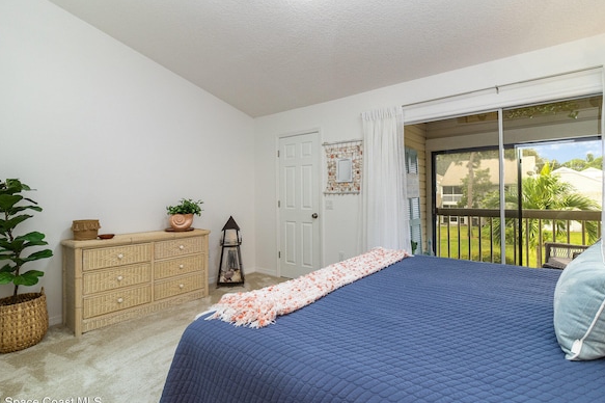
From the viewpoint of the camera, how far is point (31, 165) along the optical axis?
2.76 meters

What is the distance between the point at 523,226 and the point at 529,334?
286cm

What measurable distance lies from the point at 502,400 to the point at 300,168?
3.73 metres

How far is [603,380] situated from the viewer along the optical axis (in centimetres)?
82

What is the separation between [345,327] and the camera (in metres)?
1.15

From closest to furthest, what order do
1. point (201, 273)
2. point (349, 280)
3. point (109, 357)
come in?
point (349, 280) < point (109, 357) < point (201, 273)

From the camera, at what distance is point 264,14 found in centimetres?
262

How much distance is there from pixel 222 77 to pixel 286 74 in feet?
2.69

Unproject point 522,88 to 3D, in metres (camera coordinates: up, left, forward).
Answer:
(0.99, -1.93, 2.80)

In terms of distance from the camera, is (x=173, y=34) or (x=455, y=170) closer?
(x=173, y=34)

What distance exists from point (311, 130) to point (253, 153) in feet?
3.63

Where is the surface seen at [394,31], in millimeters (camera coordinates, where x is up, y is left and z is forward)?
(1422, -771, 2649)

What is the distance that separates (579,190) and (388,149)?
68.5 inches

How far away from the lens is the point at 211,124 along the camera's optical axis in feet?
13.9

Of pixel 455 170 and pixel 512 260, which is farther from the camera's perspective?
pixel 455 170

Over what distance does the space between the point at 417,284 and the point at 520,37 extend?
225cm

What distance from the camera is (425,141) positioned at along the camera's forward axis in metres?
4.15

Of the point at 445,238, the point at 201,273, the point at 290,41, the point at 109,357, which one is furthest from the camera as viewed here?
the point at 445,238

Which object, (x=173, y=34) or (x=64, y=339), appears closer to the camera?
(x=64, y=339)

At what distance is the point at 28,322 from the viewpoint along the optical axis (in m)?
2.38

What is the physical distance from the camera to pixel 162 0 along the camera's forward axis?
2.62m

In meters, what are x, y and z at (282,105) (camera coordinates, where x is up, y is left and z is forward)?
(1.31, 0.27, 4.27)

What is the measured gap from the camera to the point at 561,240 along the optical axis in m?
3.21
